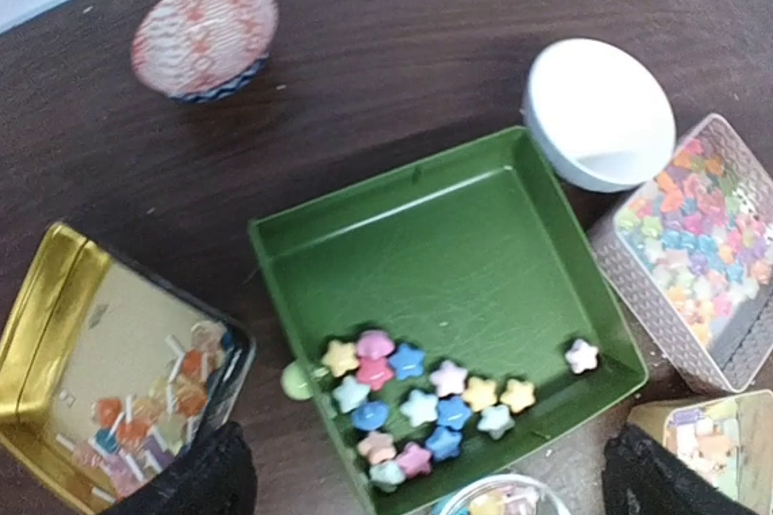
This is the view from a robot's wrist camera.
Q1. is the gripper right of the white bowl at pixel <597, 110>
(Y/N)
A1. N.

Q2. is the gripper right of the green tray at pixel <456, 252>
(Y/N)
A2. N.

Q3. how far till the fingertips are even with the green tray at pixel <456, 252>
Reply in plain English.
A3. Still 22.0 cm.

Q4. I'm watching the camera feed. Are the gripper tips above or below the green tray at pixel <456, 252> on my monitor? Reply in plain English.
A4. In the image, the gripper tips are below the green tray at pixel <456, 252>.

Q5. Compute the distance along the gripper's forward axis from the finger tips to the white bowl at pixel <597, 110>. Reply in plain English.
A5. I'd say 29.5 cm.

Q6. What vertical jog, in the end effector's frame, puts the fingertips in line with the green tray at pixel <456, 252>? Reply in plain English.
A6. Shift 6.8 cm down.

